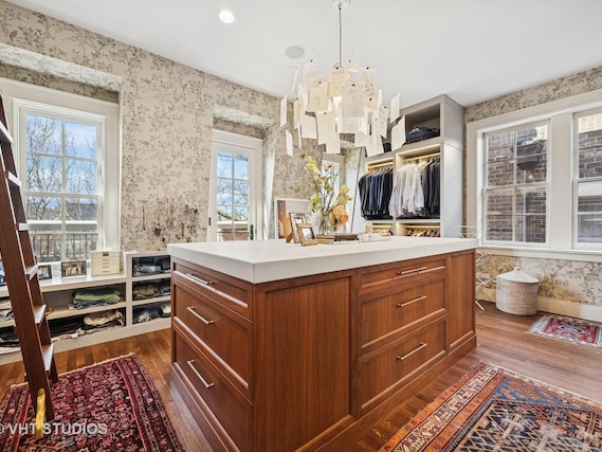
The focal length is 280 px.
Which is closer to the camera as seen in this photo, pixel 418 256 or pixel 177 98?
pixel 418 256

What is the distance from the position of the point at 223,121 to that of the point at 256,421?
364cm

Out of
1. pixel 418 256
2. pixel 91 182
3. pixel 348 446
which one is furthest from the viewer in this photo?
pixel 91 182

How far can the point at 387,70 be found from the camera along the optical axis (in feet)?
10.4

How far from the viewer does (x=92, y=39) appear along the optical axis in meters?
2.54

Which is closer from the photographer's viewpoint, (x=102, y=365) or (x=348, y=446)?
(x=348, y=446)

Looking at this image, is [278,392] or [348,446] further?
[348,446]

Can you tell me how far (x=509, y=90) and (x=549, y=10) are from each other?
58.8 inches

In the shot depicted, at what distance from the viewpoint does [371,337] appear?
56.3 inches

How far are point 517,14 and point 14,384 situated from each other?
4571 mm

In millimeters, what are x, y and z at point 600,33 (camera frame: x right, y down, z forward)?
(2647, -1703, 2545)

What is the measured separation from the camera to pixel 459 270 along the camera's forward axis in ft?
6.83

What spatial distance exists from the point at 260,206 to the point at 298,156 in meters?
0.94

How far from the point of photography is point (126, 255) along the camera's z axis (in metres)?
2.63

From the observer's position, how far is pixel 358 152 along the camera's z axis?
504cm

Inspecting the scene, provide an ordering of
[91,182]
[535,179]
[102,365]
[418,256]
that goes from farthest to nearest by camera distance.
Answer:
[535,179] > [91,182] > [102,365] > [418,256]

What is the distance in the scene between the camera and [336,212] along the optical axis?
6.14 feet

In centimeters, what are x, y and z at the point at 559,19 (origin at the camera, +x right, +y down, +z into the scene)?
(214, -171, 238)

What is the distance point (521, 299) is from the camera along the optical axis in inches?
127

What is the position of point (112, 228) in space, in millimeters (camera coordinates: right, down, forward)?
(-2042, 24, 3000)

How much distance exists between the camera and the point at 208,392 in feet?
4.49

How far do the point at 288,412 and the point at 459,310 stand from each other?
1601 millimetres

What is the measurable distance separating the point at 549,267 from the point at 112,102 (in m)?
5.32
